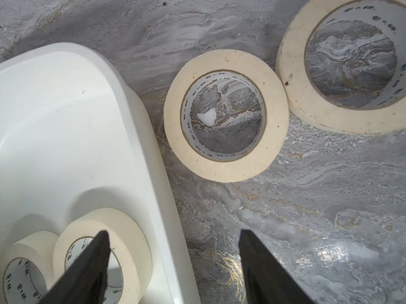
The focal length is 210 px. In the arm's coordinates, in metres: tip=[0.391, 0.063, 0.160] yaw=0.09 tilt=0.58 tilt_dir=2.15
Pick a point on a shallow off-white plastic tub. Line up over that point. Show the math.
Shallow off-white plastic tub: pixel (14, 120)
Going straight down, the gripper lands at: (213, 184)
Error right in the image ≈ -0.308 m
Error up in the image ≈ 0.061 m
Image right, in the arm's axes = (cos(yaw), sin(yaw)) = (cos(0.09), sin(0.09)) = (0.996, 0.090)
Image up, in the arm's axes = (-sin(yaw), cos(yaw)) = (-0.090, 0.996)
Move = error right × image right + error up × image up = -0.308 × (0.996, 0.090) + 0.061 × (-0.090, 0.996) = (-0.312, 0.033) m
New position = tip + move = (0.391, 0.063) + (-0.312, 0.033) = (0.079, 0.096) m
Length of the move = √((-0.312)² + 0.033²) = 0.314 m
Lined up to begin with (within 0.02 m)? 0.314 ≥ 0.02, so no
